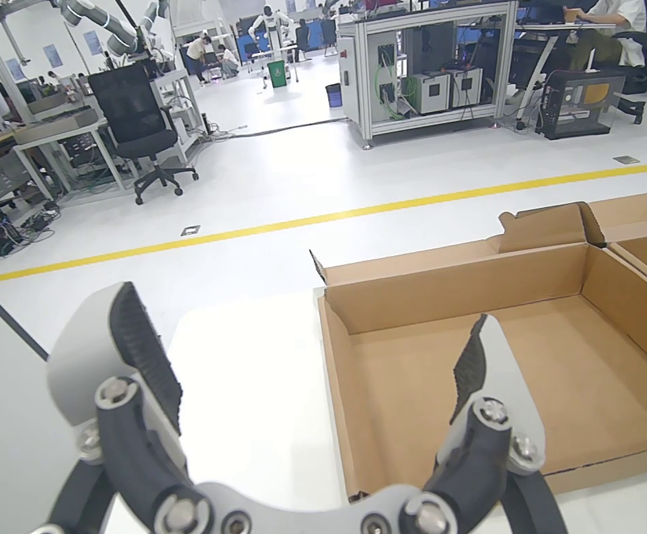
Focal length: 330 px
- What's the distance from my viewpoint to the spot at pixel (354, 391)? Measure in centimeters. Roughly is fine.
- The spot at pixel (354, 391) sits about 30 centimeters away.
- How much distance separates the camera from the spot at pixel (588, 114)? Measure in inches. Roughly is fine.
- Roughly 104 inches from the viewpoint.
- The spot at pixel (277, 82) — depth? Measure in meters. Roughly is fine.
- I'd say 5.72 meters.
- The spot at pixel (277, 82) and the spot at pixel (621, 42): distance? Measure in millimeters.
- 4614 millimeters or so.
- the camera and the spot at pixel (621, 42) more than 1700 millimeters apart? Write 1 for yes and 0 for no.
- 1
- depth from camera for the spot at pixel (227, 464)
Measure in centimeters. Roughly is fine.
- The depth is 30 centimeters.
